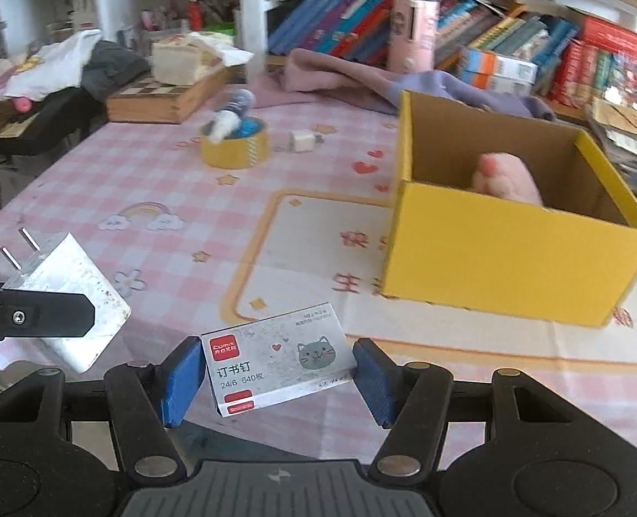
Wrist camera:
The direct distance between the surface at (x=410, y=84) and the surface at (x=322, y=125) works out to 17 cm.
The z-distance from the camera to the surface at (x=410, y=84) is 64 cm.
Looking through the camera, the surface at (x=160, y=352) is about 35 cm away.
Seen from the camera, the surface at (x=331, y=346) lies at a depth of 14 cm.
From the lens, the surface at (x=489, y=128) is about 45 cm away.
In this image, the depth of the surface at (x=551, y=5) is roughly 67 cm.
